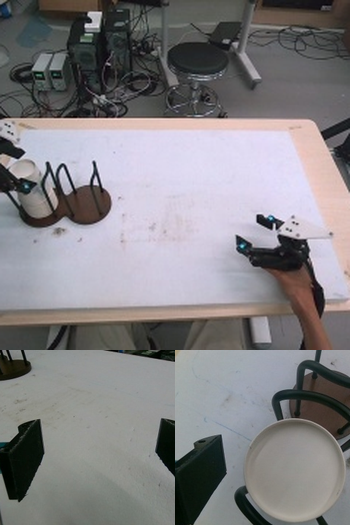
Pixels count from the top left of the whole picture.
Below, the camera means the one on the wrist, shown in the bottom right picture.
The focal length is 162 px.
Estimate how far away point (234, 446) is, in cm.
23.1
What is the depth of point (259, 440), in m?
0.091
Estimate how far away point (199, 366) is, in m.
0.266
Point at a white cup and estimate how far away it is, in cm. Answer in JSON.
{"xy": [294, 469], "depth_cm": 9.0}
